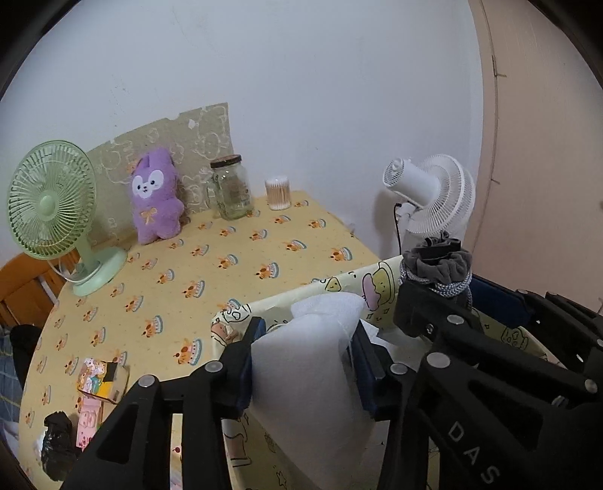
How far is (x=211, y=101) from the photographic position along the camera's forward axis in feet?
1.440

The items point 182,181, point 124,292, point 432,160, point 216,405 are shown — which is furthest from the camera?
point 432,160

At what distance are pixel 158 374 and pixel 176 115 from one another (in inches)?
22.03

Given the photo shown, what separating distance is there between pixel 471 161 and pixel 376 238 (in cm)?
63.2

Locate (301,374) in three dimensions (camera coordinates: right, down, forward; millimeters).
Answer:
(-1, 41, 78)

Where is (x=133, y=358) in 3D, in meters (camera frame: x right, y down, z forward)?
(-0.220, 0.122, 0.221)

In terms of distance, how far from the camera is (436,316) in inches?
3.44

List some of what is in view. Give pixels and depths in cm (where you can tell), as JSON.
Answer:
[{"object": "fabric storage bin", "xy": [339, 286]}, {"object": "purple plush", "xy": [154, 196], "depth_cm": 42.8}, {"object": "black bag", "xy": [56, 441]}, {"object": "green desk fan", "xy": [52, 203]}, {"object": "white foam sheet", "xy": [305, 377], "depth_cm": 7.8}, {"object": "yellow printed tablecloth", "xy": [225, 264], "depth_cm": 37.3}]

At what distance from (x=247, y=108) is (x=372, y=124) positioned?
0.377 meters

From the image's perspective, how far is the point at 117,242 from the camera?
48.8 centimetres

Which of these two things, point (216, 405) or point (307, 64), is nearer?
point (216, 405)

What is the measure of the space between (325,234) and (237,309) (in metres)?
0.299

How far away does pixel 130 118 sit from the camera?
0.371m

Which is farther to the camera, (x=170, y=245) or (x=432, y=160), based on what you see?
(x=432, y=160)

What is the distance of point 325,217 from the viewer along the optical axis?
1.568ft

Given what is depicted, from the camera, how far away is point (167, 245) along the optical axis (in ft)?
1.469

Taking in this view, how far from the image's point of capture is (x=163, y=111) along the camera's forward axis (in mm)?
402

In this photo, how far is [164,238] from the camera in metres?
0.472
